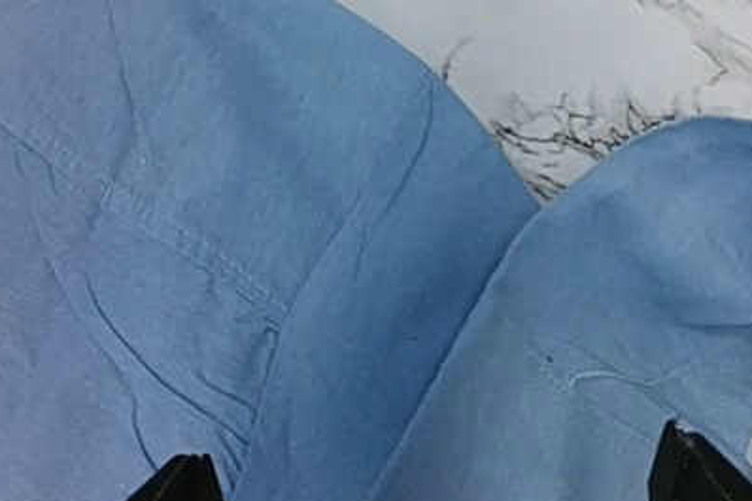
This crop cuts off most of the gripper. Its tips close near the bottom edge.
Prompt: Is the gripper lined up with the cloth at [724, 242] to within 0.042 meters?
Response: No

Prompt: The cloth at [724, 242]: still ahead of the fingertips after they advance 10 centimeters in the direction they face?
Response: No

